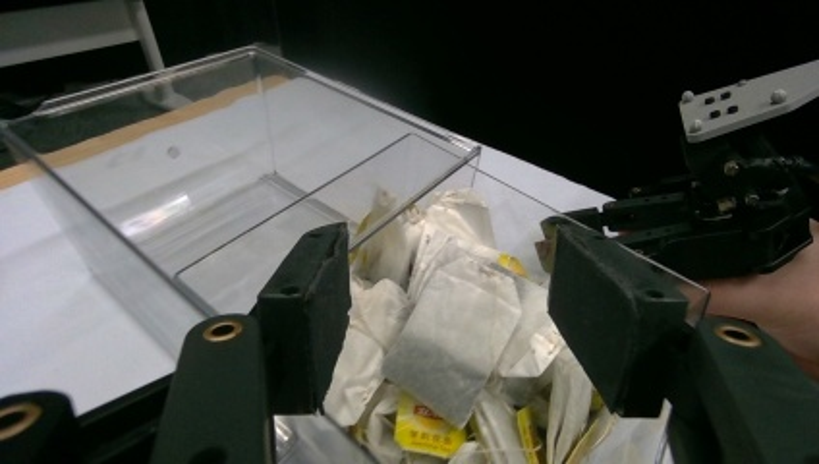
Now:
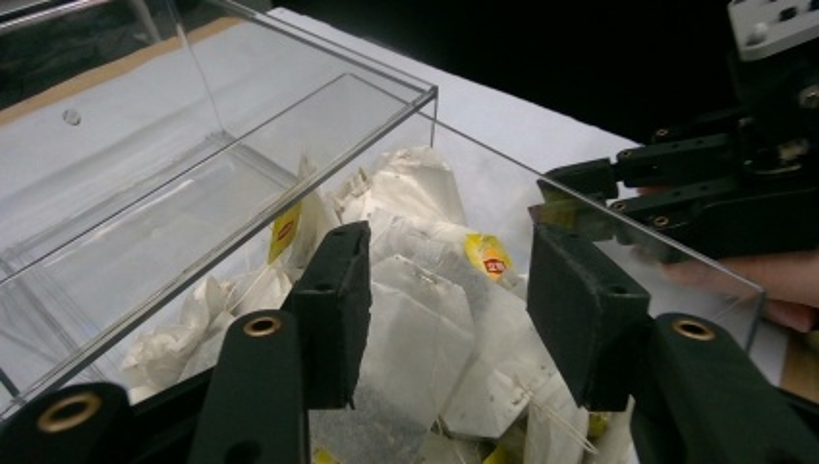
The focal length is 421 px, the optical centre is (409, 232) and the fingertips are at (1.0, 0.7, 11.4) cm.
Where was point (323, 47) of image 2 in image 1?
[386, 110]
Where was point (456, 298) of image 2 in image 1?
[508, 285]
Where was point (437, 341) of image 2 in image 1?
[494, 314]
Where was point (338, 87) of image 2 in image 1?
[405, 143]
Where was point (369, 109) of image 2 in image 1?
[431, 160]
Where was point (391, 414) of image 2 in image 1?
[461, 365]
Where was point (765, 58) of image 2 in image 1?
[702, 142]
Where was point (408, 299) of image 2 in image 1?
[473, 287]
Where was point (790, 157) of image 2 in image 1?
[725, 209]
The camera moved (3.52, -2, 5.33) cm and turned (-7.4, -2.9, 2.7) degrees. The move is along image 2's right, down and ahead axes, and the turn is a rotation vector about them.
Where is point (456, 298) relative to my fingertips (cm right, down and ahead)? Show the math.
Same point in image 1: (508, 285)
Lens distortion: small
With the camera's turn undone = (508, 285) rotated by (7.4, 2.9, -2.7) degrees = (531, 225)
Disparity in x = 531 - 456 = 75 px
Pixels from centre = 531 - 409 = 122 px
Depth = (focal length × move right - pixels from centre × move ahead) / disparity = (421 × 3.52 - 122 × 5.33) / 75 = (1481.92 - 650.26) / 75 = 831.66 / 75 = 11.1 cm
Right of the camera = (x - centre x) × depth / focal length = (456 - 409) × 11.1 / 421 = 1.2 cm
Down from the camera = (y - centre y) × depth / focal length = (298 - 232) × 11.1 / 421 = 1.7 cm
Offset = (right, down, depth) - fingertips = (1.2, 1.7, 11.1) - (1.0, 0.7, 11.4) = (0.2, 1.0, -0.3) cm
Between the fingers? yes
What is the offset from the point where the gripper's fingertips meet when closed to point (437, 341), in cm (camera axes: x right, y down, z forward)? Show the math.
Same point in image 1: (494, 314)
Lens distortion: small
With the camera's turn undone = (494, 314) rotated by (7.4, 2.9, -2.7) degrees = (517, 255)
Disparity in y = 255 - 341 = -86 px
Pixels from centre = 255 - 232 = 23 px
Depth = (focal length × move down - pixels from centre × move ahead) / disparity = (421 × (-2) - 23 × 5.33) / (-86) = (-842 - 122.59) / (-86) = -964.59 / (-86) = 11.2 cm
Right of the camera = (x - centre x) × depth / focal length = (437 - 409) × 11.2 / 421 = 0.7 cm
Down from the camera = (y - centre y) × depth / focal length = (341 - 232) × 11.2 / 421 = 2.9 cm
Offset = (right, down, depth) - fingertips = (0.7, 2.9, 11.2) - (1.0, 0.7, 11.4) = (-0.3, 2.2, -0.2) cm
Between the fingers? no
